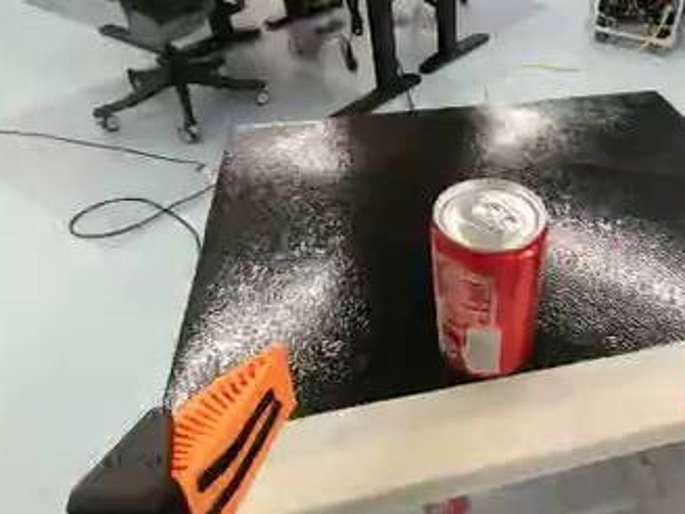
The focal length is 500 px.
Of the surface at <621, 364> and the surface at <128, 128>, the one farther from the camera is the surface at <128, 128>.
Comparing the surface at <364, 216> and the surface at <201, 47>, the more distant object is the surface at <201, 47>.
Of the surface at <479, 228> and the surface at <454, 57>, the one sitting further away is the surface at <454, 57>.
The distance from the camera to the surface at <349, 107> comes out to 7.3 feet.
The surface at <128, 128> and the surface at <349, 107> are 2.8 feet apart.
